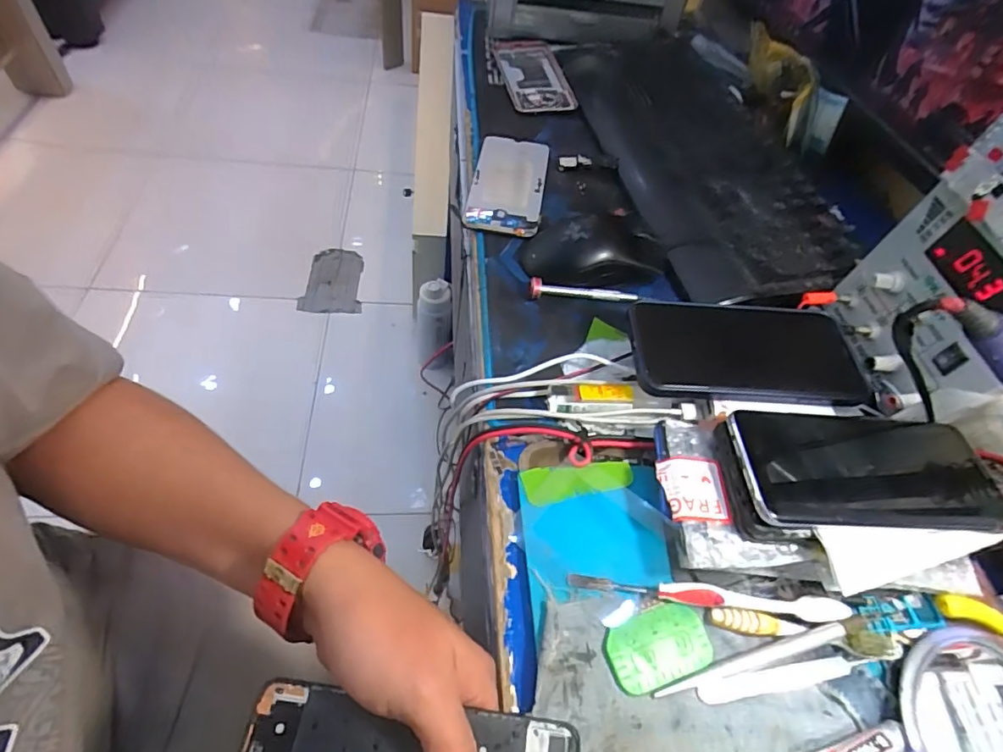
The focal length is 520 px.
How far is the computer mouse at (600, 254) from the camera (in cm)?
44.3
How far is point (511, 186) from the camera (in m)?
0.508
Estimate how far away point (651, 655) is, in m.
0.281
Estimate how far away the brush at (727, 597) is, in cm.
29.5
